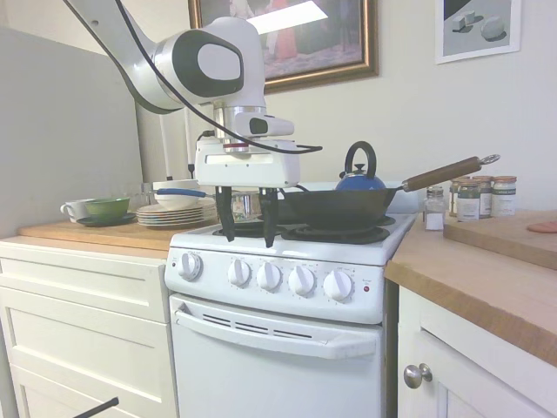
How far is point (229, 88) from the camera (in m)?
0.483
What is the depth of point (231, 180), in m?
0.576
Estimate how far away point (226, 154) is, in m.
0.575
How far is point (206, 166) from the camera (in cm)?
60.1
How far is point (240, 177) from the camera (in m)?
0.563
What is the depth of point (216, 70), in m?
0.459
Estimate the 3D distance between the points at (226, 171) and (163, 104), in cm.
14.0
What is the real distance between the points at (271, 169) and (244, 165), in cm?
5.4
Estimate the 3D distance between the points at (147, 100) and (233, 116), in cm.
13.2
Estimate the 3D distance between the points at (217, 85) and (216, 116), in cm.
8.0
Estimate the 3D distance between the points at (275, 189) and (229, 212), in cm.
11.2
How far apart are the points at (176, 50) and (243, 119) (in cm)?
13.1
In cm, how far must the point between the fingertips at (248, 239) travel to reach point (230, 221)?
4.9
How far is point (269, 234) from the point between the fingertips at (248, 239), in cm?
5.0
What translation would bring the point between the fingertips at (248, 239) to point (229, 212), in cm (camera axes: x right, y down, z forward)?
-3.5, -4.7, 1.3
